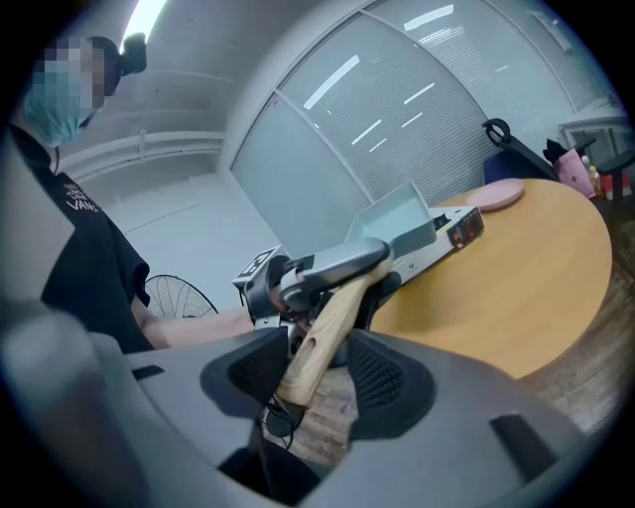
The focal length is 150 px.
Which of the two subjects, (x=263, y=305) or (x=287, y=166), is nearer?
(x=263, y=305)

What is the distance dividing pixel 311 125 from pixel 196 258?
5.196ft

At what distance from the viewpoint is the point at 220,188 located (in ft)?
5.371

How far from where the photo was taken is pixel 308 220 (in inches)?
56.97

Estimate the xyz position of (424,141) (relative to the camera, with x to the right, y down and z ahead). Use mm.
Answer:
(709, -753, 739)

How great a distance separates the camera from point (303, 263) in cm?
14.9

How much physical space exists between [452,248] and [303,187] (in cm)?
126.1

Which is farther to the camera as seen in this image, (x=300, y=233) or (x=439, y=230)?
(x=300, y=233)

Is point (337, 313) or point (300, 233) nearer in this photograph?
point (337, 313)

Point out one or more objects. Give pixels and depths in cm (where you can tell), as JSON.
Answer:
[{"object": "pan", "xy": [398, 222]}, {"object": "stove", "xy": [454, 236], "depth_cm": 31.5}]

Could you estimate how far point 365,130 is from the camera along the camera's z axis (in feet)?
2.877

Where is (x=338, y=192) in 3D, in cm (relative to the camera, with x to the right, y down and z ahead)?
(17.1, -50.7, 119.3)

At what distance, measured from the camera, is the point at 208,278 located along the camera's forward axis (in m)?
1.219

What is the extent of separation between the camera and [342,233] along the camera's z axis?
1.339 metres

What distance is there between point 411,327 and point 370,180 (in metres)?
1.070

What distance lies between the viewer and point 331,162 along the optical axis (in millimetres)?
1099

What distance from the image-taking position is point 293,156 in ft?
3.990

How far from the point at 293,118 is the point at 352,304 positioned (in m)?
1.564
